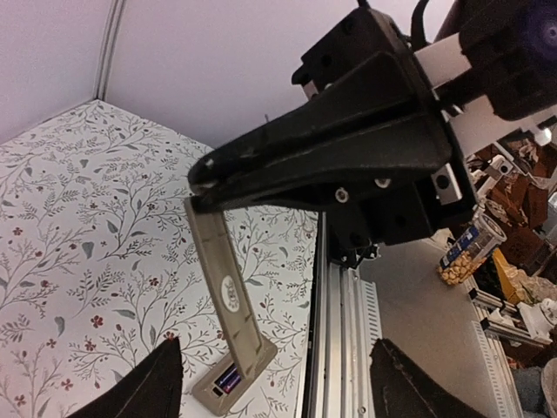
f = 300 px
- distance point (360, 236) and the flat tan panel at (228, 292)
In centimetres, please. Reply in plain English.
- It comes to 7.7 cm.
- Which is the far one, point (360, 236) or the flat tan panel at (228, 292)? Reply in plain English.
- Probably point (360, 236).
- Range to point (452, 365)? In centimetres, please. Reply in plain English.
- 47.5 cm.
